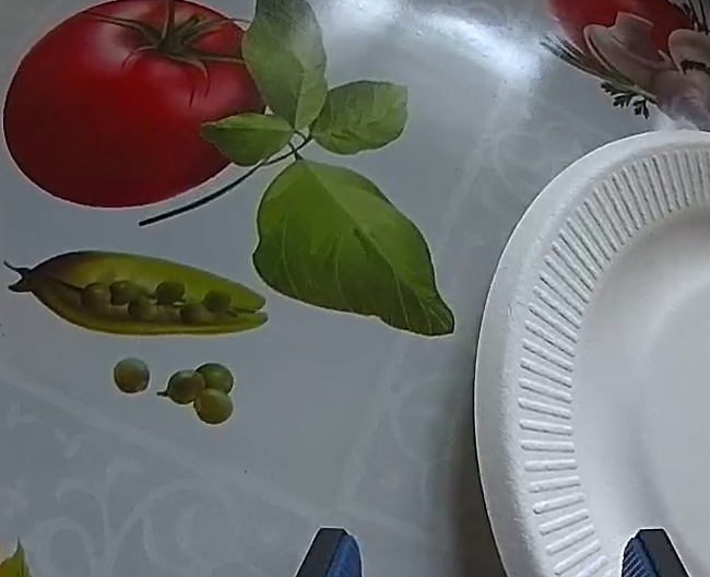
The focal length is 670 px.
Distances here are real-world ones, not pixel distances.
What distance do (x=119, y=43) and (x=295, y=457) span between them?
11.7cm

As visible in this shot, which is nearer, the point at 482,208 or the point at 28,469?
the point at 28,469

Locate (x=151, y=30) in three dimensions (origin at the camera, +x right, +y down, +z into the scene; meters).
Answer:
(-0.057, -0.070, 0.168)

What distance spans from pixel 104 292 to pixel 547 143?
0.121 m

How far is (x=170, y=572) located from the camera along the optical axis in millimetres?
119

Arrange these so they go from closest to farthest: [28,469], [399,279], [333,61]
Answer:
[28,469] < [399,279] < [333,61]

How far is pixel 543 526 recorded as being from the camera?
12.0 centimetres

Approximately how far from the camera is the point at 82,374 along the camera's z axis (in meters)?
0.131

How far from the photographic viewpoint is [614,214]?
157 mm

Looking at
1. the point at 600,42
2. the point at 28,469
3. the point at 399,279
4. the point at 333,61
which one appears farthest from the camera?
the point at 600,42

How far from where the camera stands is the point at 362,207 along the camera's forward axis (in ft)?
0.519

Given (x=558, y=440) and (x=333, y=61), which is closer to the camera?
(x=558, y=440)

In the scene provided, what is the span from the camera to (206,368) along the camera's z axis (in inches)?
5.36

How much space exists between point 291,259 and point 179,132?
4.3 cm

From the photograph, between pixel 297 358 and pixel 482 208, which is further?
pixel 482 208

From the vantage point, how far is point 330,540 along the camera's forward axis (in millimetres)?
113

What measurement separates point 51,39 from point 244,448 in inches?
4.79

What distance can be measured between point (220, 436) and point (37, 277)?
2.15 inches

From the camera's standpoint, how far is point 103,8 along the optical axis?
0.169 m

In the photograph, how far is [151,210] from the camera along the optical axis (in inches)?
5.83

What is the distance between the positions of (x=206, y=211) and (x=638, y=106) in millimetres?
135

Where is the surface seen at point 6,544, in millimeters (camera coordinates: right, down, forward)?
(-72, 47, 114)

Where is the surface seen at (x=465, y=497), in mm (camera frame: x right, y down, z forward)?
(23, 44, 135)
